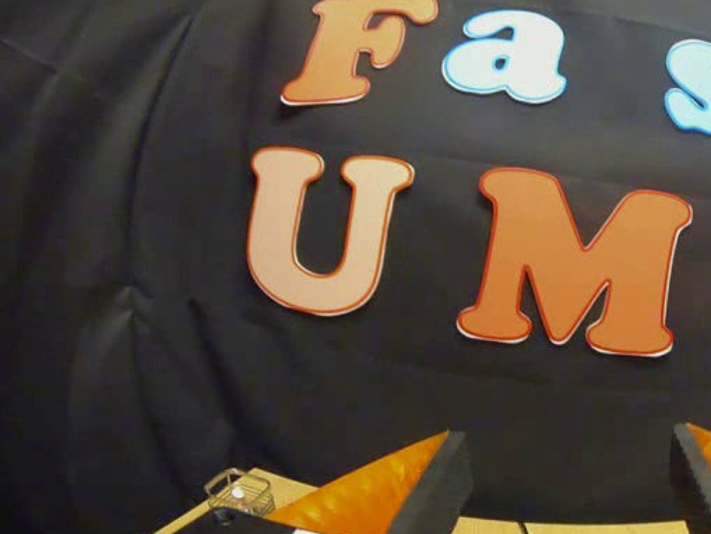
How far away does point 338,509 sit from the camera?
0.105 m

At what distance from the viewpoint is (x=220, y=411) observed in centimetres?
80.7

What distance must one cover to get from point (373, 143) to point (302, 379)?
0.449m

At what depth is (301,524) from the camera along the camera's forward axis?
0.098m

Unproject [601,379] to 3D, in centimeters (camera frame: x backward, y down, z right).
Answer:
(-56.9, 19.9, 34.5)

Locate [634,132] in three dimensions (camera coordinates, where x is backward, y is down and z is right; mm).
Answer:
(-563, -243, 419)

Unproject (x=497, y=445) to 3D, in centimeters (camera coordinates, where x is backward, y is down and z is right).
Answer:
(-62.2, 31.7, 19.3)

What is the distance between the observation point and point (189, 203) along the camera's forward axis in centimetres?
83.0

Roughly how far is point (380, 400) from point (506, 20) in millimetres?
766

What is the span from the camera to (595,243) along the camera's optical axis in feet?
1.890

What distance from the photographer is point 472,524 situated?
60.2 centimetres

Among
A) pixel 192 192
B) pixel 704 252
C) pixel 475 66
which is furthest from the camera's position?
pixel 192 192

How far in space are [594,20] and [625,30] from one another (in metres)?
0.061

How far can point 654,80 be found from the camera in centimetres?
55.6

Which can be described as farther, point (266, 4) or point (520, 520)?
point (266, 4)

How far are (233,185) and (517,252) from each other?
521 mm

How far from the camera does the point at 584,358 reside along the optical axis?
578 millimetres

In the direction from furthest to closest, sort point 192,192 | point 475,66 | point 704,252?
point 192,192 → point 475,66 → point 704,252

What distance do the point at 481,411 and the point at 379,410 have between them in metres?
0.161

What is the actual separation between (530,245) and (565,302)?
109mm

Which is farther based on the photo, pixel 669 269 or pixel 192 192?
pixel 192 192

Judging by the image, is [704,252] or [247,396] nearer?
[704,252]

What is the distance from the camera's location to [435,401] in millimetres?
656
